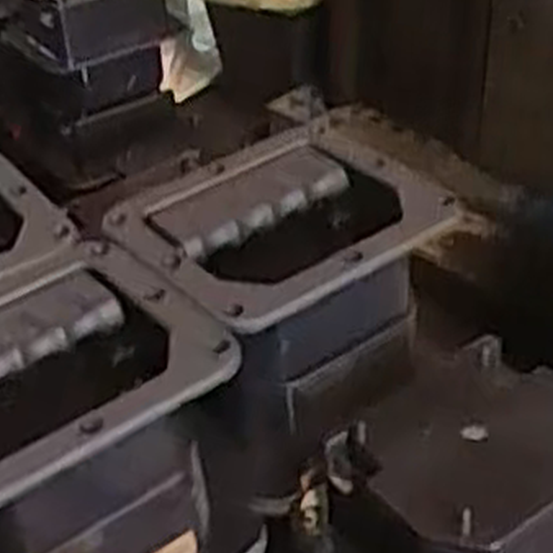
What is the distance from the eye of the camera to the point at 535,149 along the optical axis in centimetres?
138.7

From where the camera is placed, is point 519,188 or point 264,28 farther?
point 264,28

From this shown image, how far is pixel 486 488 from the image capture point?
51.3 centimetres

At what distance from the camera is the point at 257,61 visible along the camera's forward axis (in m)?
1.85

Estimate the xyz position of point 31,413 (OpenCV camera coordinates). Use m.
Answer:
(-0.118, 0.066, 0.553)

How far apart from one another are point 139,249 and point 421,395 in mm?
160

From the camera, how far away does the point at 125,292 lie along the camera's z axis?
544 millimetres

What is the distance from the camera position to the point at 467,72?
1454 mm

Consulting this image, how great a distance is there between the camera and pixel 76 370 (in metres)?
0.55

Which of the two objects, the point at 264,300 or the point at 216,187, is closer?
the point at 264,300

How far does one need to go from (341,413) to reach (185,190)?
0.475 feet

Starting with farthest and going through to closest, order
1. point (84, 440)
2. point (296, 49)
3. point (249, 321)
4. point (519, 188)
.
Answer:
1. point (296, 49)
2. point (519, 188)
3. point (249, 321)
4. point (84, 440)

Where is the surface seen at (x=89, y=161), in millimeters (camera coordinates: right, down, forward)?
(-187, -116, 1127)

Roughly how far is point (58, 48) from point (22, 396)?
0.61 metres

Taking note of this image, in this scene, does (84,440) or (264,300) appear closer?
(84,440)

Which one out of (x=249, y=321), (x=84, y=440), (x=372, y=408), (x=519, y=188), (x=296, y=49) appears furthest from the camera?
(x=296, y=49)

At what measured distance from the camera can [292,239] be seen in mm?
582

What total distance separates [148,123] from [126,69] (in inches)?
3.20

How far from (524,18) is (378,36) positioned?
28.3cm

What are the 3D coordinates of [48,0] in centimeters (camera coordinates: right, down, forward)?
(-21.6, -26.2, 106.1)

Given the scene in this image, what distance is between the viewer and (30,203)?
0.63 m

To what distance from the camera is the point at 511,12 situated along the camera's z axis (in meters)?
1.38

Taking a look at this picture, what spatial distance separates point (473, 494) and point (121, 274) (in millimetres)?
199
